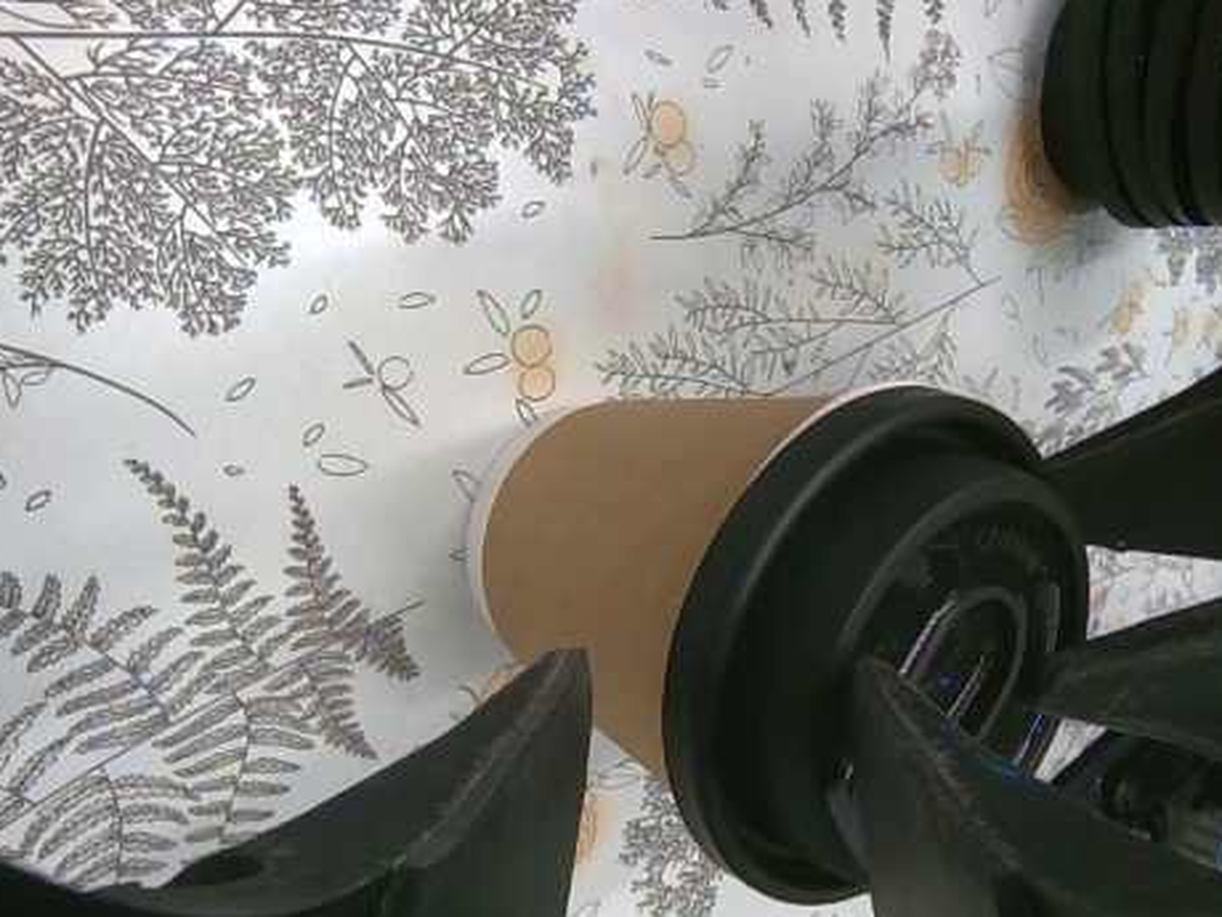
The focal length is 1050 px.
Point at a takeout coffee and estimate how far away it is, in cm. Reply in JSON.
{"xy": [731, 546], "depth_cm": 14.0}
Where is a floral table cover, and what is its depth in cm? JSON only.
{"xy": [288, 200], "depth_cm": 18.6}
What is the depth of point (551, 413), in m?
0.232
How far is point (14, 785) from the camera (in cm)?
17.7
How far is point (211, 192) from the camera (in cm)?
17.8
